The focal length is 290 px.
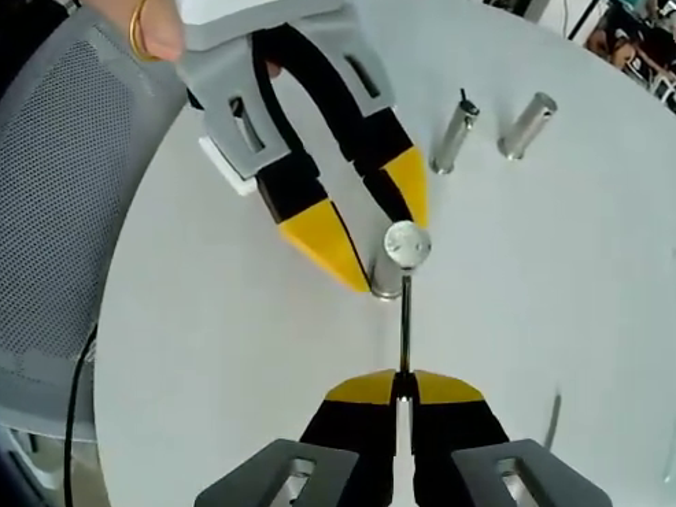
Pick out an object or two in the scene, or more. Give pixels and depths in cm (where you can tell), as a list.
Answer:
- loose cotter pin (553, 418): 13.5 cm
- thin cotter pin (405, 319)

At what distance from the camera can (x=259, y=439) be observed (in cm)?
14.4

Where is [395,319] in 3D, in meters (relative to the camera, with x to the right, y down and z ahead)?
(0.033, 0.039, 0.165)

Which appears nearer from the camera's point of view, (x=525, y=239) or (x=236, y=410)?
(x=236, y=410)

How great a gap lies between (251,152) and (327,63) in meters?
0.05

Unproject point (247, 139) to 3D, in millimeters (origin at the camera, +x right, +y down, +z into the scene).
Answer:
(-37, -44, 104)

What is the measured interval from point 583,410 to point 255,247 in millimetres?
264

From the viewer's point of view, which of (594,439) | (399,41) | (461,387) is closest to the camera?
(461,387)

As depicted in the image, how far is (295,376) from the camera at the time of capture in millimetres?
157

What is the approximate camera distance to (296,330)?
16.5cm

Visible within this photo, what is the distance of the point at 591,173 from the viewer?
0.651 feet

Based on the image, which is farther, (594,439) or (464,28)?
(464,28)

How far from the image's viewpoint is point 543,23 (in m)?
1.06

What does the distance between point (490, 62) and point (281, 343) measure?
0.35 meters

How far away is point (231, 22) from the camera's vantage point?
3.02 inches

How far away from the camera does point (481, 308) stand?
16.5 cm

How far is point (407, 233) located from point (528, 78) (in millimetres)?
306

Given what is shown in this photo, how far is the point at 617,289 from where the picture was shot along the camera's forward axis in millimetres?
160
